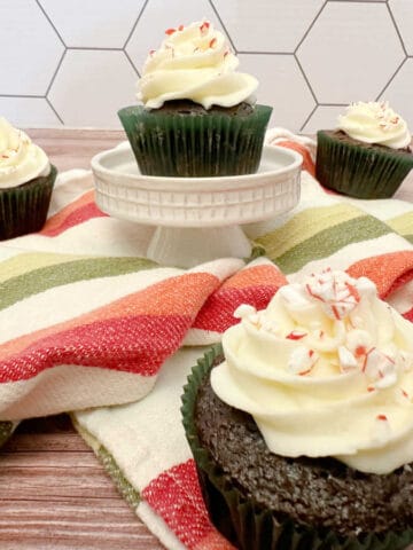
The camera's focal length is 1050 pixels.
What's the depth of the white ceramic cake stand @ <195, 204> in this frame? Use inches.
17.9 in
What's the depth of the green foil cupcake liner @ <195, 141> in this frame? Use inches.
18.3 in
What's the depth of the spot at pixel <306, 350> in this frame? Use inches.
13.4 in
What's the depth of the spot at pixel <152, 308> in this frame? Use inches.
16.4 in
